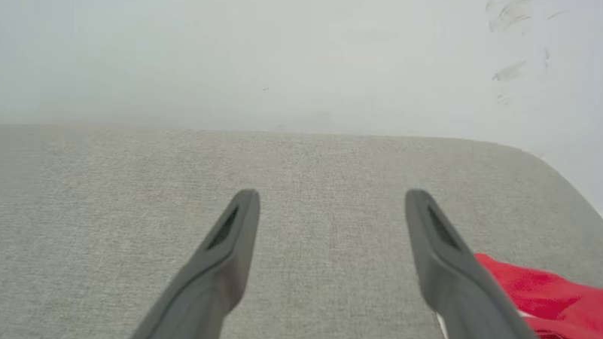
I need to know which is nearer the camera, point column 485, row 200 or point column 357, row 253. That's point column 357, row 253.
